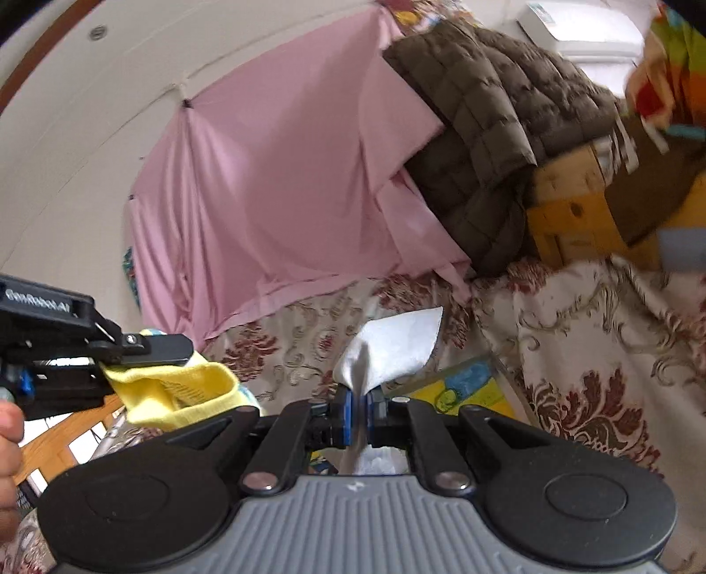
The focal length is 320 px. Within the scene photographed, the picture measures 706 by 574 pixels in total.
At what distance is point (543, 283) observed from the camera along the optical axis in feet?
1.326

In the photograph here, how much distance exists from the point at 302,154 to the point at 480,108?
26.70 inches

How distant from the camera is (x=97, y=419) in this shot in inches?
24.06

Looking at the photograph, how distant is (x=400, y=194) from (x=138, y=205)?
108.5 cm

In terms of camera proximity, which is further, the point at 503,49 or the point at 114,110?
the point at 114,110

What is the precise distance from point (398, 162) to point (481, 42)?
17.16 inches

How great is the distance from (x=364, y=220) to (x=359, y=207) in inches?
1.93

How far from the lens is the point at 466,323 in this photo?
0.587 m

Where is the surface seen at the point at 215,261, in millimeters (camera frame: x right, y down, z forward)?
(-486, -157, 1045)

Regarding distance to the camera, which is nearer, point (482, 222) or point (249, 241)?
point (482, 222)

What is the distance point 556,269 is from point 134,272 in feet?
4.531

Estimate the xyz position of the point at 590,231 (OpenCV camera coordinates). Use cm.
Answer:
(35.3, -11.5, 39.6)

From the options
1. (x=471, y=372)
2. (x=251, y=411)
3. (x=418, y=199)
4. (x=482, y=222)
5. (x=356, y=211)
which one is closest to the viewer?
(x=251, y=411)

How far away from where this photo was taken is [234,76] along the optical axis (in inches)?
40.12

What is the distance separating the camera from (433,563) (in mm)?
36

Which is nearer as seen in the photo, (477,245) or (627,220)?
(627,220)

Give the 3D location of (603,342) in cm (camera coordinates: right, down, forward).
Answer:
(24.7, 3.6, 26.0)

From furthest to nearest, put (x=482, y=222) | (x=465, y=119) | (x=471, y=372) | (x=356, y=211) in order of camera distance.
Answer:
(x=356, y=211)
(x=482, y=222)
(x=465, y=119)
(x=471, y=372)

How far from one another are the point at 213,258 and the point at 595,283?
107.8 centimetres

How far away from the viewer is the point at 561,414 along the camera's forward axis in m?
0.257

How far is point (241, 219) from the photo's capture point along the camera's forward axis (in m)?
1.015

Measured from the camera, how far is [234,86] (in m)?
1.026

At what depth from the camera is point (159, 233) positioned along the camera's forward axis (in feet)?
3.585
